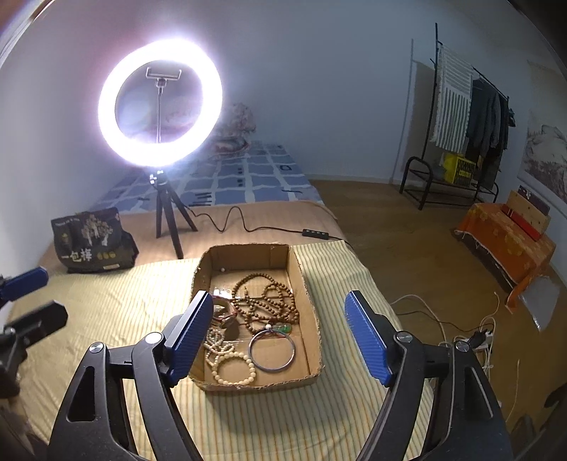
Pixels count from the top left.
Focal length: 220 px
The 3D distance between the spot at column 371, row 358 and the spot at column 410, row 161 comes to 1.92 m.
In the depth comparison of the spot at column 410, row 161 and the spot at column 241, row 64, the closer one is the spot at column 241, row 64.
The estimated depth of the spot at column 308, row 268 from the camera is 0.45 m.
The camera depth at the spot at column 439, row 155 is 1.66 m.
The spot at column 371, row 358 appears at a camera distance of 0.08 m.
Measured in 3D, the distance from the spot at column 308, row 268 to the spot at column 241, row 64 is 1.55 m.
The distance between the lens and the spot at column 457, row 203 is 1.72 m.
